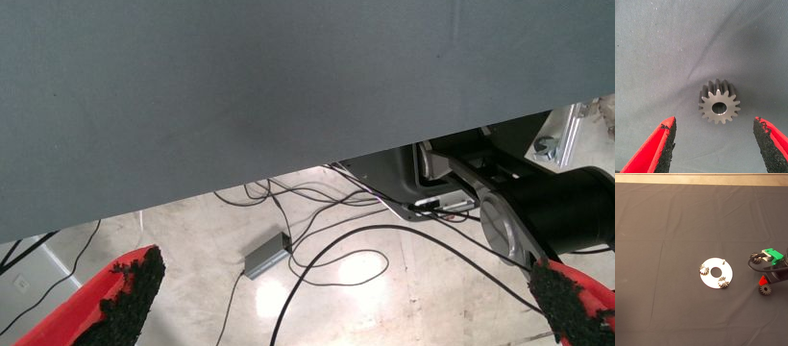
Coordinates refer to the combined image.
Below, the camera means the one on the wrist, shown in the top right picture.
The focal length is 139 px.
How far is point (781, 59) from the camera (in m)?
0.137
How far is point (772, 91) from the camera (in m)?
0.155
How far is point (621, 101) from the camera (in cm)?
17.0
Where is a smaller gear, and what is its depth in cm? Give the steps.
Pixel: (719, 106)
Edges: (699, 101), (739, 101)
Size in the image = 739 - 699 = 40 px
True size ≈ 4.0 cm
Distance = focal length · true size / size in the image = 139 · 4.0 / 40 = 13.9 cm
